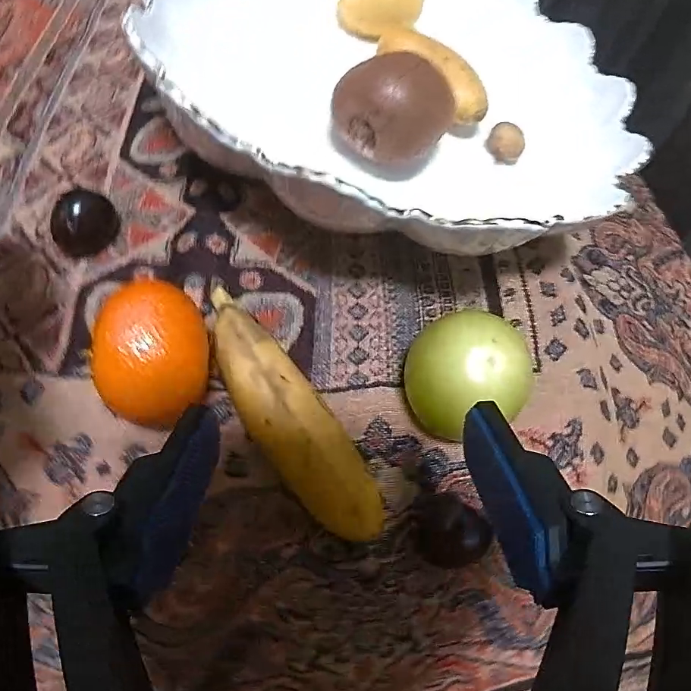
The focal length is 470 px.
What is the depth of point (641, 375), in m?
0.20
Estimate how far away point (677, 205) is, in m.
0.33
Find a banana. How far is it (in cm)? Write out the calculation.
Location: (285, 416)
Edges: (254, 441), (318, 395)
Size in pixels = sqrt((318 - 254)^2 + (441 - 395)^2) = 79 px
Actual size ≈ 2.5 cm
Depth = focal length * actual size / size in pixels = 470 * 2.5 / 79 = 14.9 cm
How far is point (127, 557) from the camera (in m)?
0.06
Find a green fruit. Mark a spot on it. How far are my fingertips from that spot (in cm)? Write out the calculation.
Where the fingertips would meet: pixel (345, 413), depth ≈ 12.9 cm
Green fruit: pixel (466, 358), depth ≈ 15.0 cm
Ahead = object depth - fingertip depth = 15.0 - 12.9 = 2.1 cm
Right of the fingertips ≈ 4.0 cm
Down from the fingertips ≈ -1.2 cm
Distance = sqrt(ahead^2 + right^2 + down^2) = sqrt(2.1^2 + 4.0^2 + (-1.2)^2) = 4.7 cm
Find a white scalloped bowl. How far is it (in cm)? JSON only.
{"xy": [239, 39], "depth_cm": 24.9}
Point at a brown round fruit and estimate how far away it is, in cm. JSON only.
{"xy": [394, 105], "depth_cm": 19.2}
